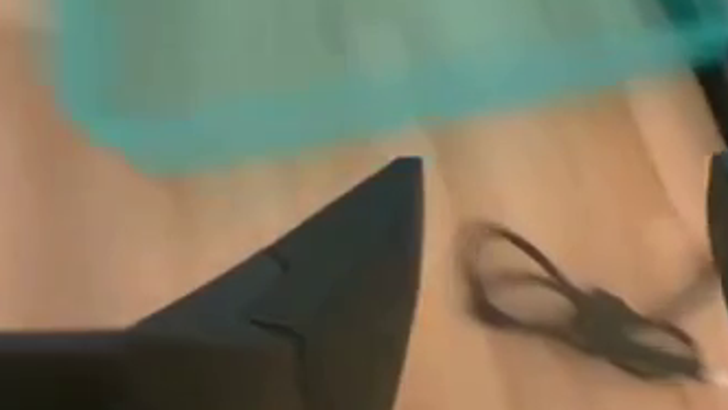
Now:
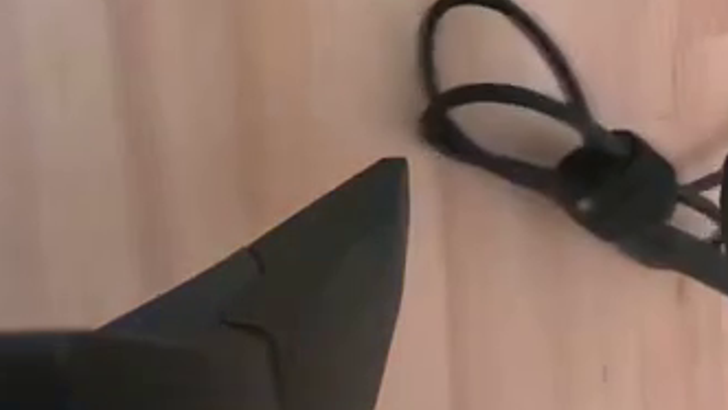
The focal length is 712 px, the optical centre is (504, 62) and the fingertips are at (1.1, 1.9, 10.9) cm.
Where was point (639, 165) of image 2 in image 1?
[601, 303]
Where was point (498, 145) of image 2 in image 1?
[526, 317]
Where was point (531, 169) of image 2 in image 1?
[550, 327]
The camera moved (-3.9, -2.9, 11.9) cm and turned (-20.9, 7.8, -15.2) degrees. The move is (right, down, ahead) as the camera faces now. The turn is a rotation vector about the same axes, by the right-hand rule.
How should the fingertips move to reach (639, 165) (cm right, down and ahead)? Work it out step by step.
In image 1: (601, 303)
Lens distortion: small
With the camera's turn undone = (601, 303) rotated by (20.9, -7.8, 15.2) degrees = (472, 40)
Parallax in x = 472 - 639 = -167 px
Pixels from centre = 472 - 504 = -32 px
Depth = (focal length · move right - pixels from centre · move ahead) / parallax = (712 · (-3.9) - (-32) · 11.9) / (-167) = (-2776.8 - (-380.8)) / (-167) = -2396 / (-167) = 14.3 cm
Right of the camera = (x - centre x) · depth / focal length = (639 - 504) · 14.3 / 712 = 2.7 cm
Down from the camera = (y - centre y) · depth / focal length = (165 - 62) · 14.3 / 712 = 2.1 cm
From the fingertips = (right, down, depth) - fingertips = (2.7, 2.1, 14.3) - (1.1, 1.9, 10.9) = (1.6, 0.2, 3.4) cm
Is that point where the fingertips would close? no
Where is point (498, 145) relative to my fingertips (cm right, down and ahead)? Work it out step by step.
In image 1: (526, 317)
Lens distortion: small
With the camera's turn undone = (526, 317) rotated by (20.9, -7.8, 15.2) degrees = (399, 35)
Parallax in y = 35 - 145 = -110 px
Pixels from centre = 35 - 62 = -27 px
Depth = (focal length · move down - pixels from centre · move ahead) / parallax = (712 · (-2.9) - (-27) · 11.9) / (-110) = (-2064.8 - (-321.3)) / (-110) = -1743.5 / (-110) = 15.8 cm
Right of the camera = (x - centre x) · depth / focal length = (498 - 504) · 15.8 / 712 = -0.1 cm
Down from the camera = (y - centre y) · depth / focal length = (145 - 62) · 15.8 / 712 = 1.8 cm
From the fingertips = (right, down, depth) - fingertips = (-0.1, 1.8, 15.8) - (1.1, 1.9, 10.9) = (-1.2, -0.1, 4.9) cm
Is that point where the fingertips would close? no
